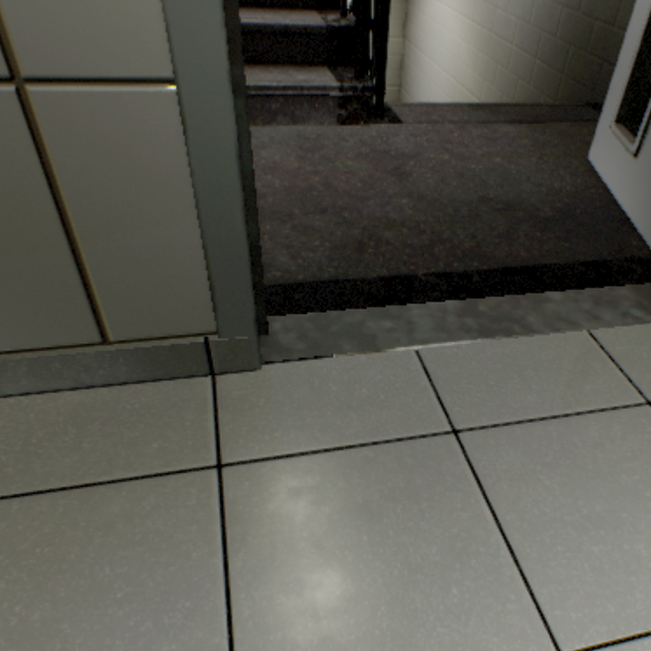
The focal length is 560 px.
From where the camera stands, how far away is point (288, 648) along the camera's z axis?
32.0 inches

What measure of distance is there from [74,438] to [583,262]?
1553 mm

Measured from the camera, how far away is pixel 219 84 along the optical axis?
3.29 feet

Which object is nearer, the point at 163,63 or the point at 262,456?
the point at 163,63

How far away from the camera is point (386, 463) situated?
3.65 feet

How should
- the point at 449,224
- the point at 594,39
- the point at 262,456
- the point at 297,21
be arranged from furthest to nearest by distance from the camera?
the point at 594,39
the point at 297,21
the point at 449,224
the point at 262,456

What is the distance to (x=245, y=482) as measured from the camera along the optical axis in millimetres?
1079

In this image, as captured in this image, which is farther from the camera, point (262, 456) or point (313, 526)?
point (262, 456)

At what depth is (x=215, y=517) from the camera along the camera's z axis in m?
1.01

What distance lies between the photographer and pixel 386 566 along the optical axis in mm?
922

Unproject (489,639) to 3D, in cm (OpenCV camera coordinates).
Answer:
(26, 50, 81)

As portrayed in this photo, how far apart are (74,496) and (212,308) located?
0.46 metres

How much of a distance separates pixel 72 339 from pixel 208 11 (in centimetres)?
68

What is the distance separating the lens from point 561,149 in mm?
2652

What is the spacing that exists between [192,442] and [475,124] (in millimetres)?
2354

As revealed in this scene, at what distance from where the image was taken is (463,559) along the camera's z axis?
927 millimetres

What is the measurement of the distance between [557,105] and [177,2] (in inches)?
112

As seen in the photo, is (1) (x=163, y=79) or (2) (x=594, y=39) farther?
(2) (x=594, y=39)

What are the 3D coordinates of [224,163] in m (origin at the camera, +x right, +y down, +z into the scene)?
(-0.17, -0.28, 1.08)

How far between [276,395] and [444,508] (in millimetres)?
468

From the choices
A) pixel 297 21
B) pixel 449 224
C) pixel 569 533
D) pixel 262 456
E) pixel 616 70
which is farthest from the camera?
pixel 297 21

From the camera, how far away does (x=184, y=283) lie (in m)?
1.22

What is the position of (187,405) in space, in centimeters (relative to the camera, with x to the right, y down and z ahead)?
(-30, 18, 126)
